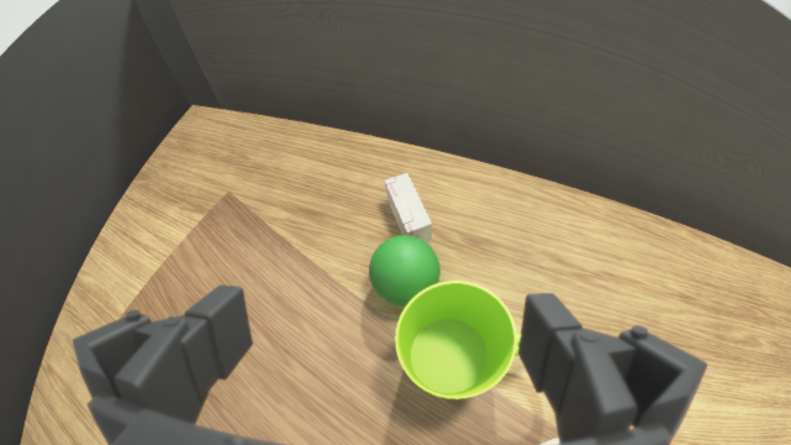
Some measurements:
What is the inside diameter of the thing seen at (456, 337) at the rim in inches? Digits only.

3.2

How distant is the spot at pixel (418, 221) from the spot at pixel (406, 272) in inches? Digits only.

2.7

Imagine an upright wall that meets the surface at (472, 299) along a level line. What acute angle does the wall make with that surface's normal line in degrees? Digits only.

88

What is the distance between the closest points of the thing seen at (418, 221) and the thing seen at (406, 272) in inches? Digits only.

0.2

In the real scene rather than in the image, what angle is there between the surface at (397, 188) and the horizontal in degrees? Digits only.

1

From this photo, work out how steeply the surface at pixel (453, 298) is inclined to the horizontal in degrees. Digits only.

87

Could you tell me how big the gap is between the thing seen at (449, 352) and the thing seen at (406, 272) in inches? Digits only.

0.5

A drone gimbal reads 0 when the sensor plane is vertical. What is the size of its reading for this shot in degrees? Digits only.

59

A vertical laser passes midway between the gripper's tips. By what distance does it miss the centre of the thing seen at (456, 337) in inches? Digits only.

1.7

